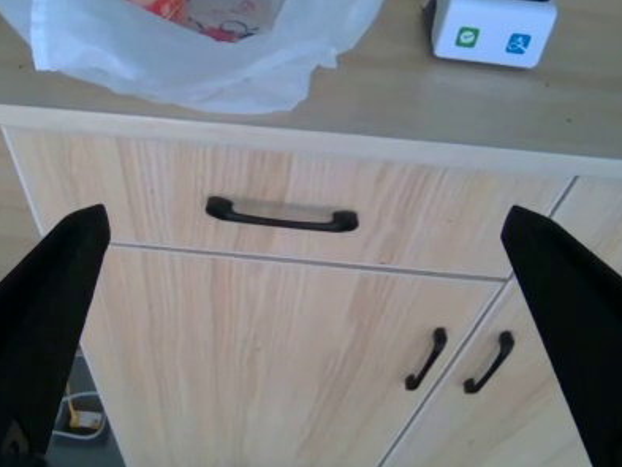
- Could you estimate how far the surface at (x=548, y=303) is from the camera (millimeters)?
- 112 millimeters
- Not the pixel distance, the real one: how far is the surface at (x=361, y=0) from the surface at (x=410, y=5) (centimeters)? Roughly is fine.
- 17 centimeters
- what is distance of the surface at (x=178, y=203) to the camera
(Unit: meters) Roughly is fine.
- 0.45 meters
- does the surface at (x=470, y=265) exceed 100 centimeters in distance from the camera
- no
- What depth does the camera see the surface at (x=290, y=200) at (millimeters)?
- 444 millimeters
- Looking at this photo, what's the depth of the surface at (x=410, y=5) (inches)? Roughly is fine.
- 22 inches
